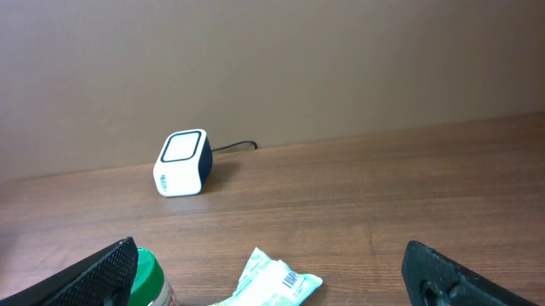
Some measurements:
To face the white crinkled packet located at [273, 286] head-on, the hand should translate 0.3 centimeters to the right and 15.8 centimeters down.
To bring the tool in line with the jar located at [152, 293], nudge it left.
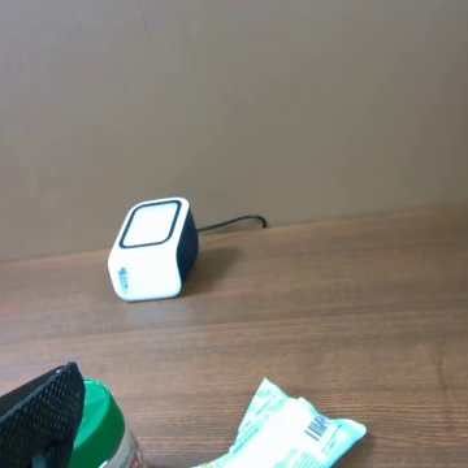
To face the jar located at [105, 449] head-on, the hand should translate 10.0 centimeters to the left and 13.3 centimeters down.
